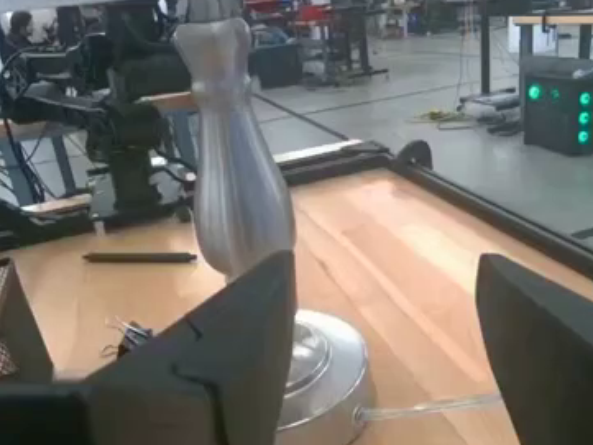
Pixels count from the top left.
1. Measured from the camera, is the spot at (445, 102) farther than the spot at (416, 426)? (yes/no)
Yes
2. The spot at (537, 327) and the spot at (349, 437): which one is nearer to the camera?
Pretty sure it's the spot at (537, 327).
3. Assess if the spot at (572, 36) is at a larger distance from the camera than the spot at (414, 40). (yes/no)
No
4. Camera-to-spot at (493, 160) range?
It's roughly 3.24 m from the lens.
